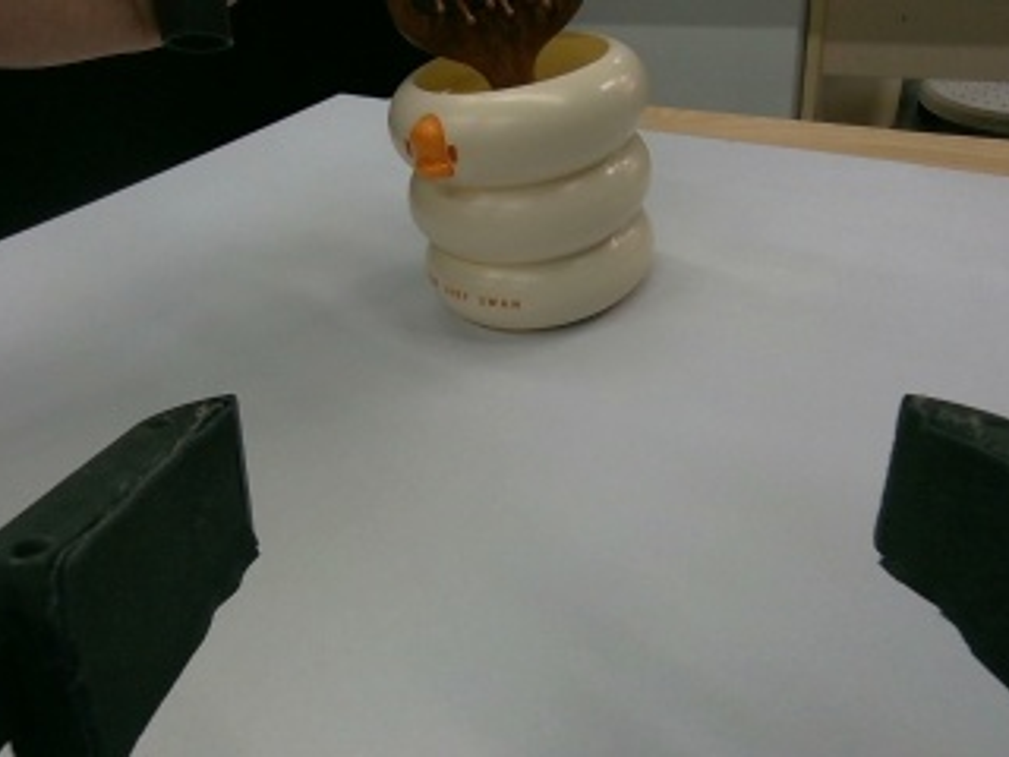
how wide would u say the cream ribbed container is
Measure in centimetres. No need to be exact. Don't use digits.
ten centimetres
